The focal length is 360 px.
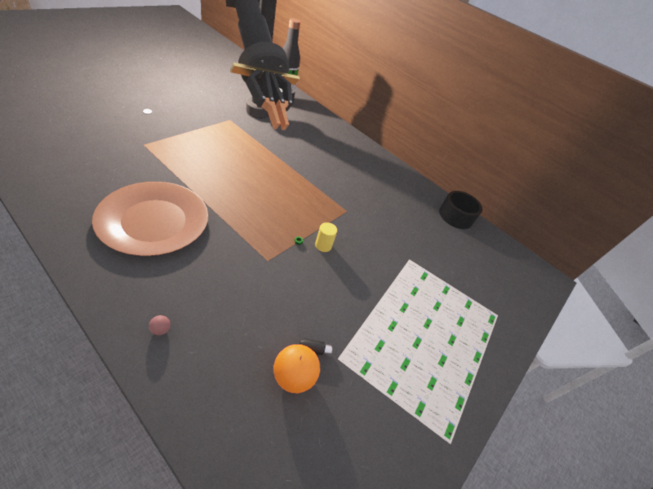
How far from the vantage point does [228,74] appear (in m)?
1.176

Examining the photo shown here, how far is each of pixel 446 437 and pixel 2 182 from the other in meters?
0.918

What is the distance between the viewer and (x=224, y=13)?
1.479m

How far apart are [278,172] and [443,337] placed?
53.7cm

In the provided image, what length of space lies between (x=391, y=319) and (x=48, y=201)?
27.02 inches

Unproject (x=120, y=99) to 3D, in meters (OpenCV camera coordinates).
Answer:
(-0.547, -0.384, 0.950)

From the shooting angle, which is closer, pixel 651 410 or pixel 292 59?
pixel 292 59

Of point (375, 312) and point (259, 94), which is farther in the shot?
point (375, 312)

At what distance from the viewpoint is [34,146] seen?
0.769 m

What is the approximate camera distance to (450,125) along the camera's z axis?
1.020m

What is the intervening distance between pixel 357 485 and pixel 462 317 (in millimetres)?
371

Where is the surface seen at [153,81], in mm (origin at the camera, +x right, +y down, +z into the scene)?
(-506, -479, 1048)

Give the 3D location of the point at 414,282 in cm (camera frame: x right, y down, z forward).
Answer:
(18.3, 7.9, 74.5)

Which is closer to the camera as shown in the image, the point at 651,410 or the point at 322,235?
the point at 322,235

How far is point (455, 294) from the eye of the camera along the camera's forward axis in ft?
2.453

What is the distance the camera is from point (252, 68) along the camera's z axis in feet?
1.907

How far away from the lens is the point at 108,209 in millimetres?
684

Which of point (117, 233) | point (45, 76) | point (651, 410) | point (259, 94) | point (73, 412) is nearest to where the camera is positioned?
point (259, 94)

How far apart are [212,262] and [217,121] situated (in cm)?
49.4

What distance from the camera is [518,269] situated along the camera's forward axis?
0.845m

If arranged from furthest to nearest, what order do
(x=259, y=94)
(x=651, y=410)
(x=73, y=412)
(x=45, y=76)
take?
(x=651, y=410), (x=73, y=412), (x=45, y=76), (x=259, y=94)

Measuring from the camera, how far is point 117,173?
2.522 feet

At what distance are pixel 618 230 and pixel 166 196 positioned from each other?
1030 millimetres
